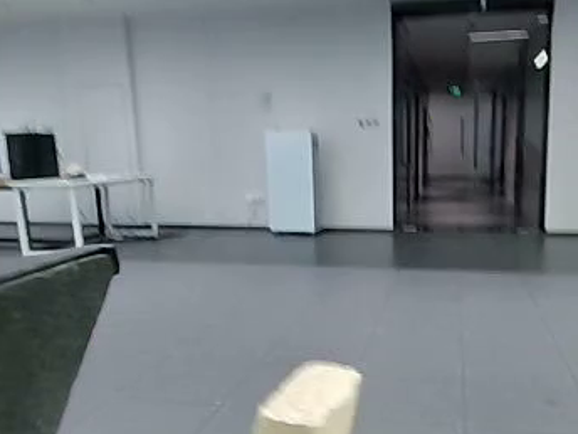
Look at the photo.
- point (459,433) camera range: 1.87 m.
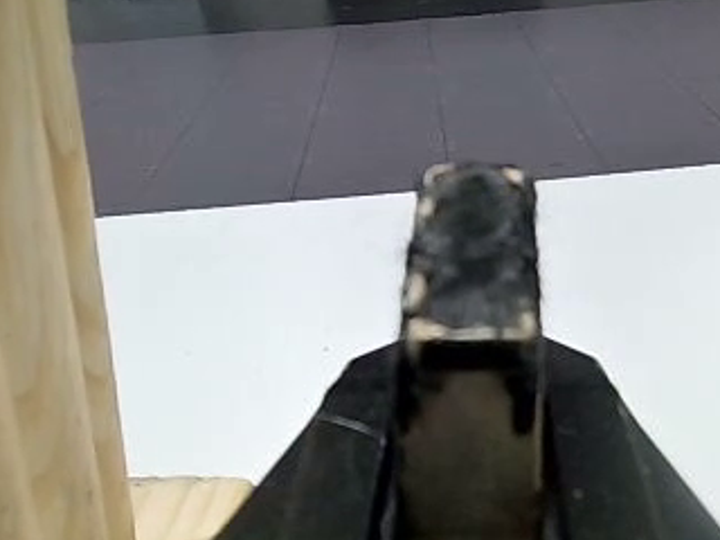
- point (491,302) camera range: 0.06 m.
